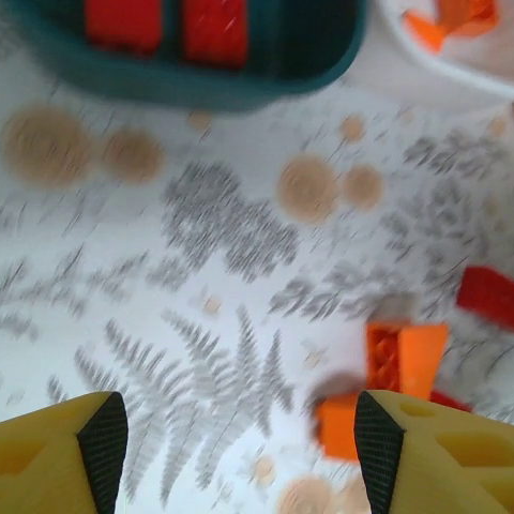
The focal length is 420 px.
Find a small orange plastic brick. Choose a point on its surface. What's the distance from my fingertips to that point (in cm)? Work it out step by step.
Where the fingertips would meet: pixel (240, 410), depth ≈ 9.4 cm
Small orange plastic brick: pixel (337, 409), depth ≈ 23.9 cm
Forward = object depth - fingertip depth = 23.9 - 9.4 = 14.5 cm
Right of the fingertips ≈ 5.9 cm
Down from the fingertips ≈ 5.3 cm
Straight-line distance = √(forward² + right² + down²) = √(14.5² + 5.9² + 5.3²) = 16.5 cm
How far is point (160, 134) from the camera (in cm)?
22.3
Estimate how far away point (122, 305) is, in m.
0.214
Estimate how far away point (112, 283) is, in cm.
21.3
